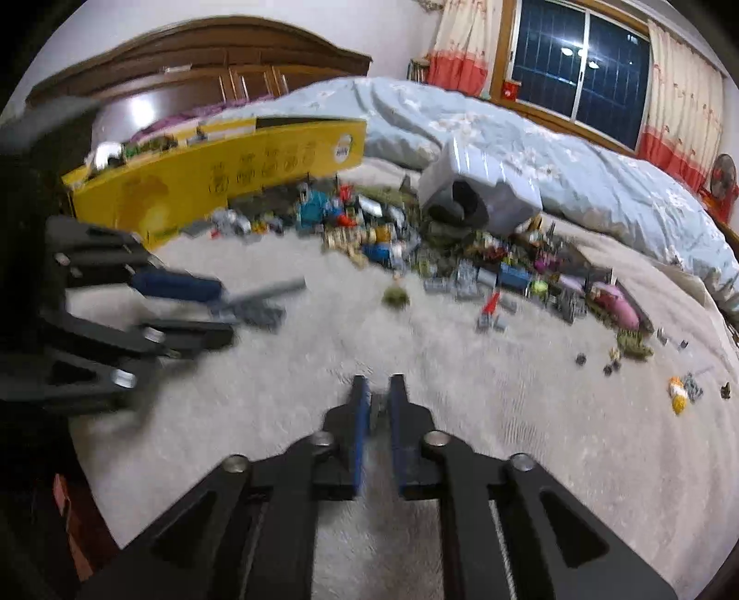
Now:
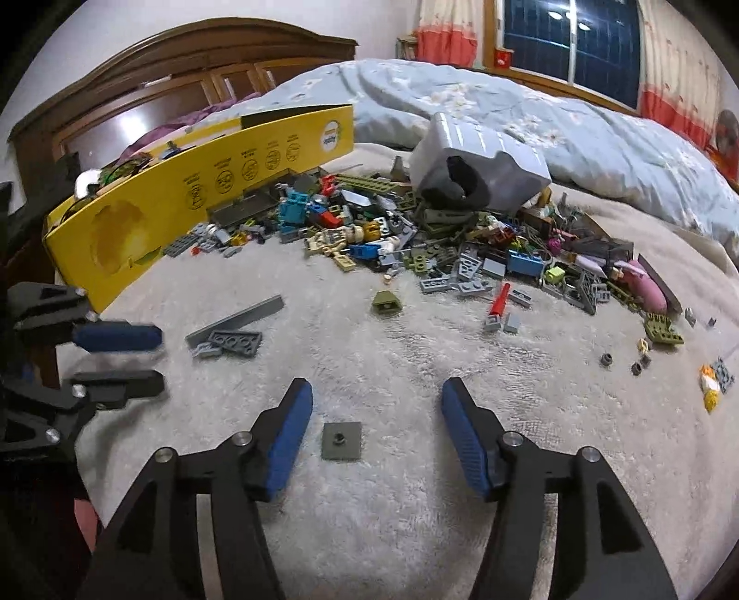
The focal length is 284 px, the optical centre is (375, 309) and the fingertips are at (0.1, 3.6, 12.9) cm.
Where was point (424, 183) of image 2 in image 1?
[430, 202]
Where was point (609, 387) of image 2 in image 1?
[583, 383]
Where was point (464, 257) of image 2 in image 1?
[462, 267]
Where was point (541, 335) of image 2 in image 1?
[524, 336]
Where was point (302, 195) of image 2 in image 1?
[323, 197]
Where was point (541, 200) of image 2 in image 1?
[531, 226]
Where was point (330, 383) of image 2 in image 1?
[346, 358]
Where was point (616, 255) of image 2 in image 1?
[595, 278]
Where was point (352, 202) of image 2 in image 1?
[366, 210]
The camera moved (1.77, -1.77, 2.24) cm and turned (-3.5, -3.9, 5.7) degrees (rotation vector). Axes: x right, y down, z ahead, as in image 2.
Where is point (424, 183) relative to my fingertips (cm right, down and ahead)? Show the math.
Match in image 1: (430, 202)
Lens distortion: small
Without the rotation = (430, 202) rotated by (3.5, 3.9, -5.7) degrees = (440, 174)
Shift in x = 440 - 424 = 16 px
Pixels from centre = 440 - 375 = 65 px
Depth = (focal length * move right - pixels from centre * move ahead) / shift = (284 * 1.77 - 65 * 2.24) / 16 = (502.68 - 145.6) / 16 = 357.08 / 16 = 22.3 cm
Right of the camera: about 4.2 cm
Down from the camera: about -10.7 cm
From the fingertips = (right, down, depth) - fingertips = (4.2, -10.7, 22.3) - (0.1, 3.6, 12.9) = (4.1, -14.3, 9.4) cm
Between the fingers? no
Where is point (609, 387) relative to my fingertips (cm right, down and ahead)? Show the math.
Match in image 1: (583, 383)
Lens distortion: too large to triangulate
Depth: about 11.0 cm
Right of the camera: about 12.7 cm
Down from the camera: about 4.3 cm
From the fingertips = (right, down, depth) - fingertips = (12.7, 4.3, 11.0) - (0.1, 3.6, 12.9) = (12.6, 0.7, -1.9) cm
Between the fingers? no
